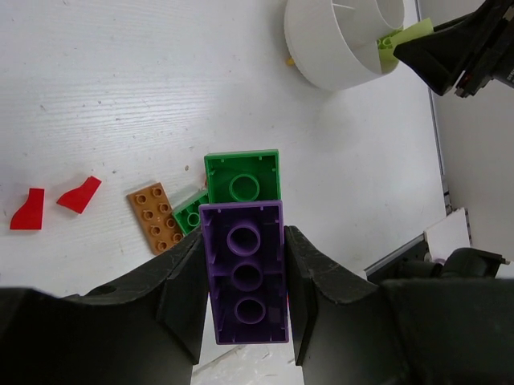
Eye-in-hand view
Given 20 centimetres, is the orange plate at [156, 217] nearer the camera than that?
no

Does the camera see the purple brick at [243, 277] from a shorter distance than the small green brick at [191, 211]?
yes

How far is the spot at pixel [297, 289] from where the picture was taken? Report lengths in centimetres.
8.8

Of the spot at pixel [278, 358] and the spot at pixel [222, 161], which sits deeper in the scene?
spot at pixel [278, 358]

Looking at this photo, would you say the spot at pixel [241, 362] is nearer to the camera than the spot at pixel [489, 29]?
no

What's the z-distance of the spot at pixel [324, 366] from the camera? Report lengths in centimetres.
6.6

